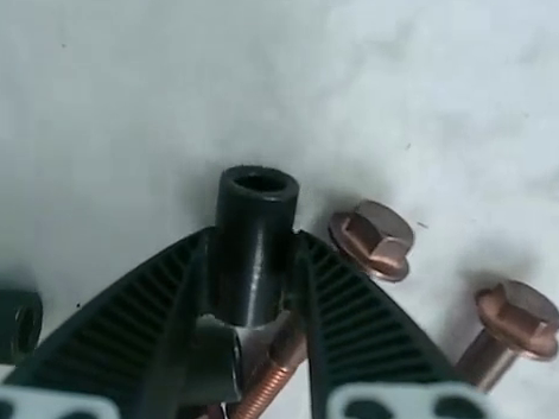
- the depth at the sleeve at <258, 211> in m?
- 0.111 m.
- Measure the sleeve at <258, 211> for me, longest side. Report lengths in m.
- Roughly 0.036 m at its longest.
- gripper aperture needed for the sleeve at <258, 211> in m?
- I'd estimate 0.016 m.
